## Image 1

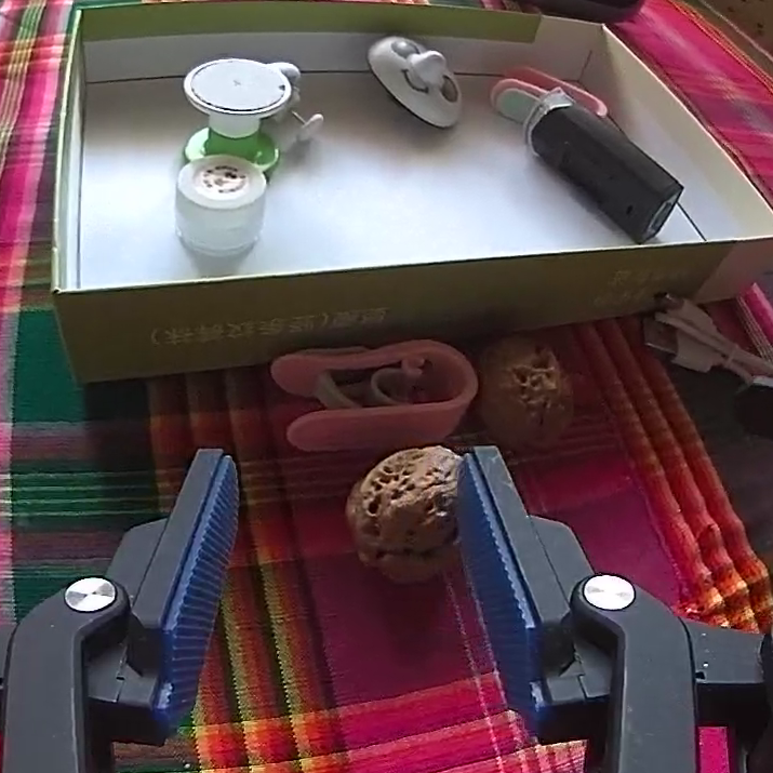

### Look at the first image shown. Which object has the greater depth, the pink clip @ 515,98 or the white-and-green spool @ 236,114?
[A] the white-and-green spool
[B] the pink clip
B

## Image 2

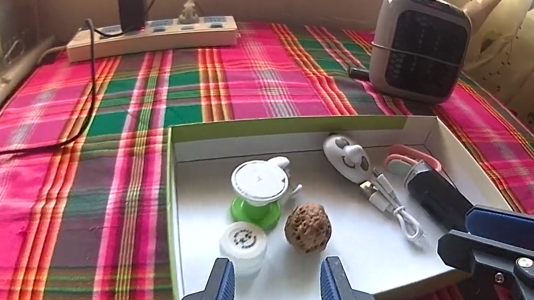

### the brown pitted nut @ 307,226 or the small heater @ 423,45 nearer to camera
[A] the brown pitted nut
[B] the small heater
A

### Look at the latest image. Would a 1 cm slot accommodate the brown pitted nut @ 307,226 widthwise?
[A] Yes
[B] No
B

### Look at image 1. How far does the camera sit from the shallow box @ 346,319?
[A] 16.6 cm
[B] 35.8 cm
A

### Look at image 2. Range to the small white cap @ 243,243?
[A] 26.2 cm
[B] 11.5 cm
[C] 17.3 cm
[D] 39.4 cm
C

